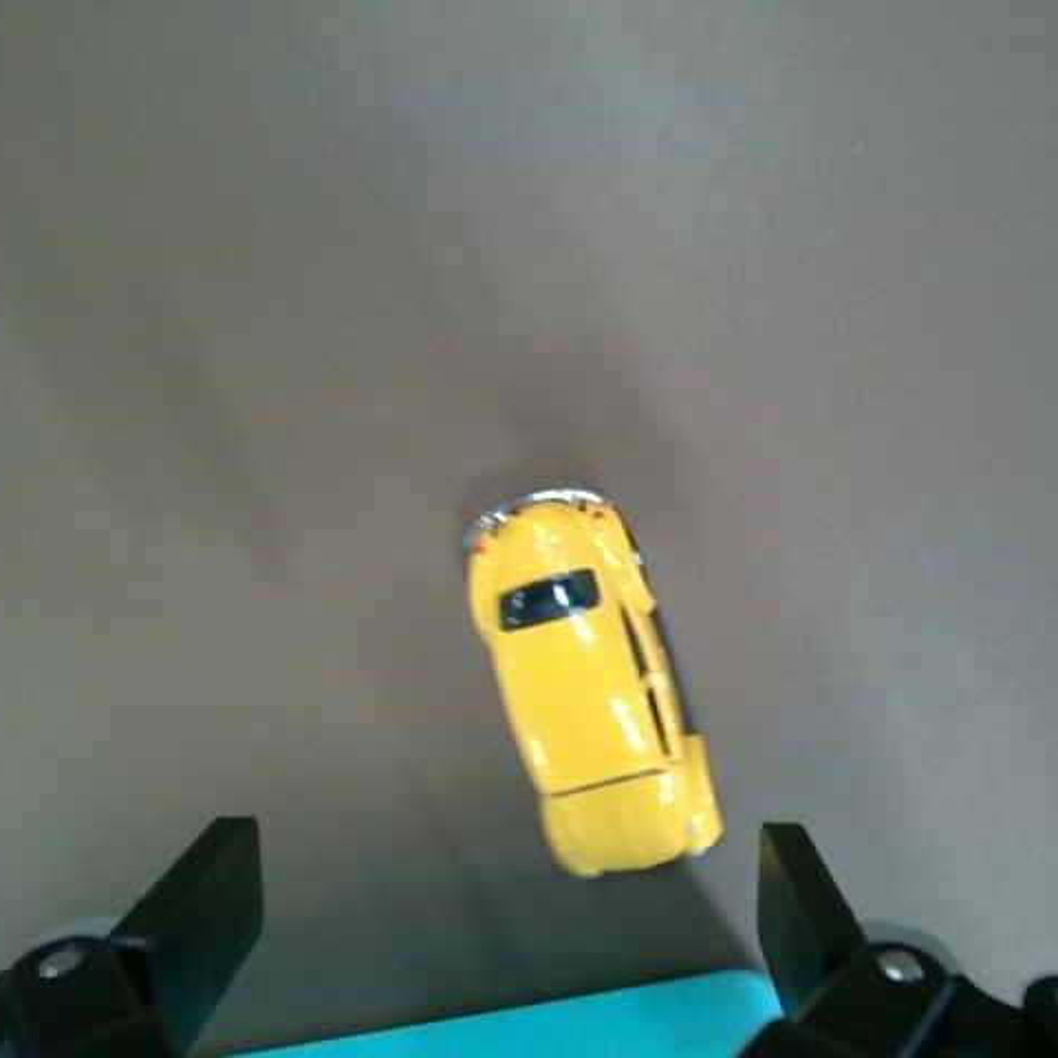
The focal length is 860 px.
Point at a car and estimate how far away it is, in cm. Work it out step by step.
Pixel: (587, 688)
Endpoints: (526, 499), (650, 866)
Size in the image = √((650 - 526)² + (866 - 499)²) = 387 px
True size ≈ 10.1 cm
Distance from the camera = focal length × true size / size in the image = 860 × 10.1 / 387 = 22.4 cm
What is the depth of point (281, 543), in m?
0.248
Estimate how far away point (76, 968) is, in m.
0.104
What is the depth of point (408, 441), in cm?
23.8
